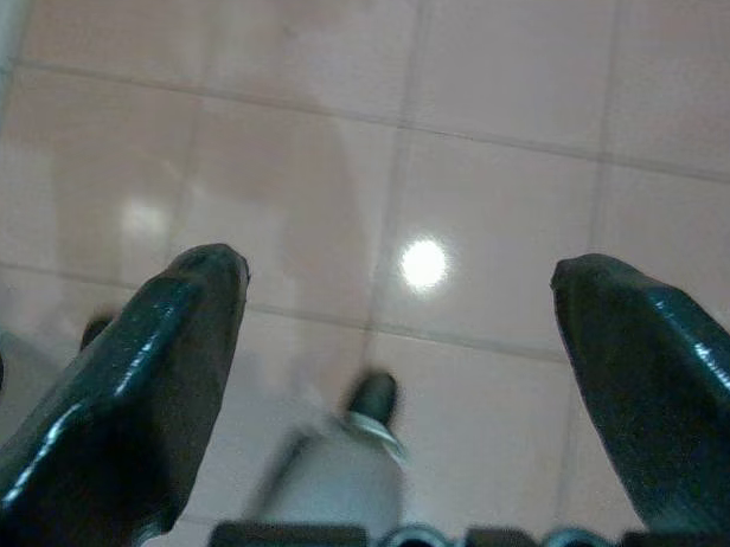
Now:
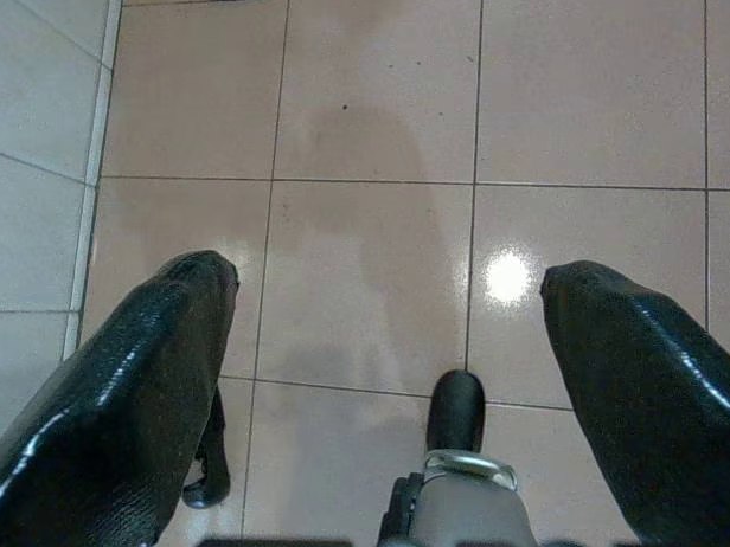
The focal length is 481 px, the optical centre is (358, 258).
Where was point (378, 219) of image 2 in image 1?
[307, 149]
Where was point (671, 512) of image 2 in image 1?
on the gripper
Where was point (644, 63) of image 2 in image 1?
[566, 38]
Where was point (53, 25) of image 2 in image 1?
out of view
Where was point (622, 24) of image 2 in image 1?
[552, 0]
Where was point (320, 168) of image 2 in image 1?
[255, 93]
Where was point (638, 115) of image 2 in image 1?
[556, 84]
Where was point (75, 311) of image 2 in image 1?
out of view
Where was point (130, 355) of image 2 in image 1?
on the gripper
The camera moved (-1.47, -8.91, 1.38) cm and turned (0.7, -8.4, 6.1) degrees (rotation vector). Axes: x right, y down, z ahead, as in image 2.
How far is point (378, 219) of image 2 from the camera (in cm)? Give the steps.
Match in image 1: (307, 149)
Lens distortion: small
Corrected for the turn = (307, 149) rotated by (-0.7, 8.4, -6.1) degrees = (367, 158)
Shift in y = 158 − 219 = -61 px
Pixels from centre = 158 − 258 = -100 px
Depth = (focal length × move down − pixels from centre × move ahead) / shift = (481 × (-8.91) − (-100) × 1.38) / (-61) = (-4285.71 − (-138)) / (-61) = -4147.71 / (-61) = 68.0 cm
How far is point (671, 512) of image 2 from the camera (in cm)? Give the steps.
Match in image 1: it moves with the camera, so can't triangulate
Depth by eye ≈ 6.6 cm
